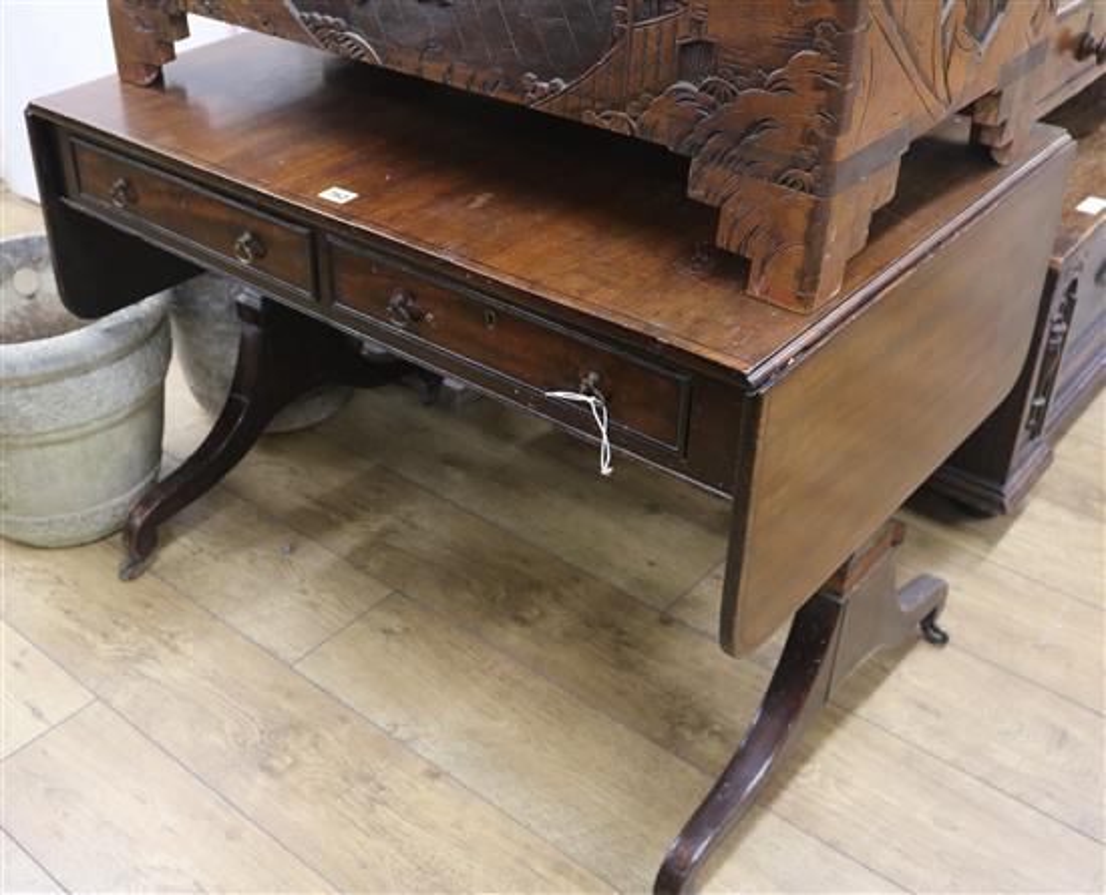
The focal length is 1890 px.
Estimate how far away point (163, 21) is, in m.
2.36
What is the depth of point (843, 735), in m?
2.55
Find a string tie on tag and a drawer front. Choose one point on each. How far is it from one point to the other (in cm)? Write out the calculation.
String tie on tag: at (598, 419), depth ≈ 202.0 cm
Drawer front: at (511, 342), depth ≈ 206.1 cm
Offset across the image ≈ 12.5 cm
Depth offset = 206.1 − 202.0 = 4.1 cm
Total distance = √(offset across the image² + depth offset²) = √(12.5² + 4.1²) = 13.2 cm
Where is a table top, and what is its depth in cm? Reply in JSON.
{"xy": [517, 196], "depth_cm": 215.8}
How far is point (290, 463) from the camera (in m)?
3.11
